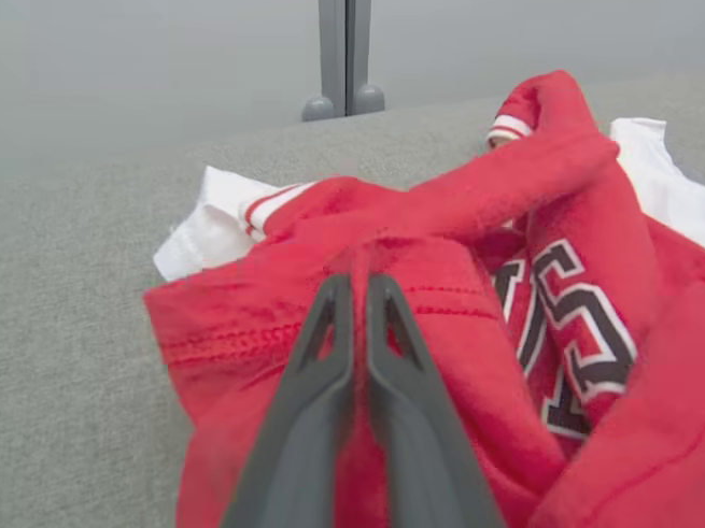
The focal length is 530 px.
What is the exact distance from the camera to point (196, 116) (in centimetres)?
60.7

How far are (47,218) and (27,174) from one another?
2.28 inches

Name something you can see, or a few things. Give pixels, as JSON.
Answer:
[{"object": "garment", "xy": [622, 399]}]

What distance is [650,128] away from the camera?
0.30 m

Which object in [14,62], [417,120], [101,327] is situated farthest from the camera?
[14,62]

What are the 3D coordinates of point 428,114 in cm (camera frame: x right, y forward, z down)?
(4.9, 33.8, -9.6)

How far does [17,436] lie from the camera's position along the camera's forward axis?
175 mm

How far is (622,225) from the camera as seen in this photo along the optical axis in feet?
0.57

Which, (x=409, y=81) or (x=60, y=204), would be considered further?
(x=409, y=81)

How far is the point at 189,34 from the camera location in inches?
21.60

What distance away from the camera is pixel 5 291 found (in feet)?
0.74

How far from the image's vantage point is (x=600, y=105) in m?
0.35

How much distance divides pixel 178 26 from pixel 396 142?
35.2 cm

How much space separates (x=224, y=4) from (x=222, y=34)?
1.21 inches

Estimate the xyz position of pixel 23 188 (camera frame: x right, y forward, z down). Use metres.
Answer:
(-0.179, 0.291, -0.041)

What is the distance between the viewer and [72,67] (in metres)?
0.54

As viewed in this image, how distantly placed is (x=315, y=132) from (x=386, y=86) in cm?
38.1

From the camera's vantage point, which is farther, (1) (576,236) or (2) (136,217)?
(2) (136,217)
